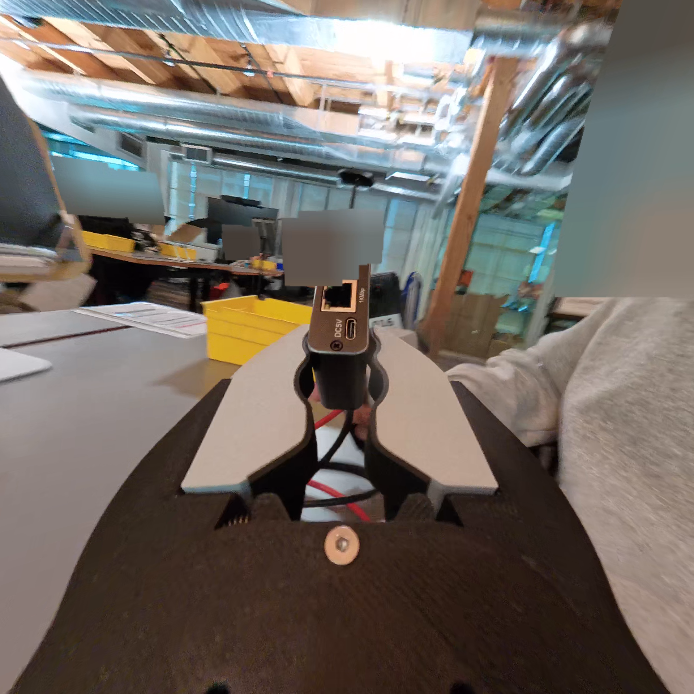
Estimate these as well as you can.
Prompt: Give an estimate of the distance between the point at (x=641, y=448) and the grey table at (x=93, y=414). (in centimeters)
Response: 50.5 centimeters

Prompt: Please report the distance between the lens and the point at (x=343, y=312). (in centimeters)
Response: 10.7 centimeters

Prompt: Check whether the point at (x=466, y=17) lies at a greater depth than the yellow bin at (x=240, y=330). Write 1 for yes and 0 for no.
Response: 1

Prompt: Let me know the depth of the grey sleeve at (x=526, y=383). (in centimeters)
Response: 35.3 centimeters

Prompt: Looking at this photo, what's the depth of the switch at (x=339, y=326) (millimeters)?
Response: 104 millimeters

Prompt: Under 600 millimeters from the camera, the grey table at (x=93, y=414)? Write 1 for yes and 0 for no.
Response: 1

